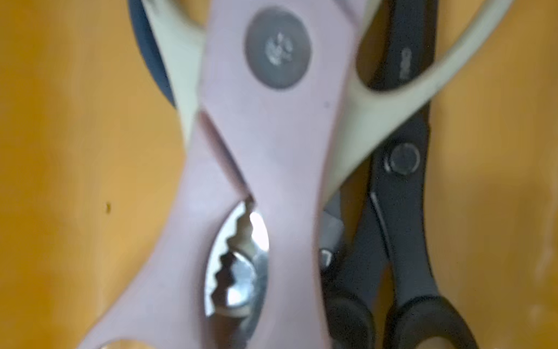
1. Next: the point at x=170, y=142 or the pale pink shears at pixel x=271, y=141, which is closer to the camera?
the pale pink shears at pixel x=271, y=141
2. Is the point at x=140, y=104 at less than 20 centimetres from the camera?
yes
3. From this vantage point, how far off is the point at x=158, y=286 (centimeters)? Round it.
8 centimetres
